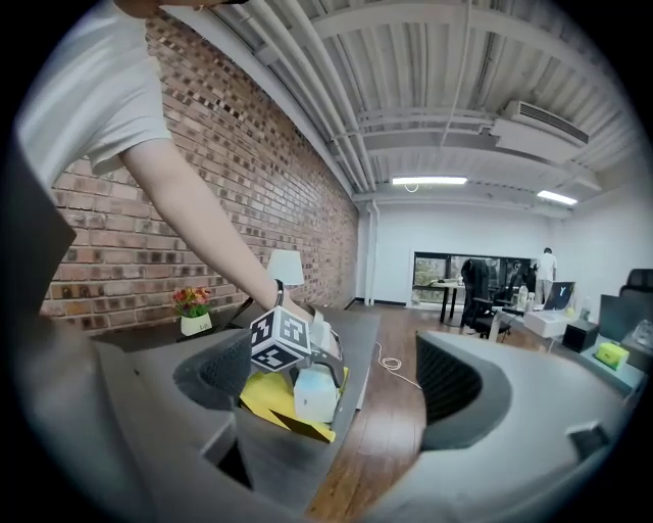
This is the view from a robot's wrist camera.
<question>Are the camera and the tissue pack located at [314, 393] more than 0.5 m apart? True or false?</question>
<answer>false</answer>
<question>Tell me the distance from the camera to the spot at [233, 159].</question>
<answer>0.73 m</answer>
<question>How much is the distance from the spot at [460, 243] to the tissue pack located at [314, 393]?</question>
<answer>4.13 m</answer>
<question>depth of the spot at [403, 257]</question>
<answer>3.40 m</answer>
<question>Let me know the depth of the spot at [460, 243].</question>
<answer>2.89 m</answer>
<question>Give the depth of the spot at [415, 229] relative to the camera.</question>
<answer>3.29 m</answer>
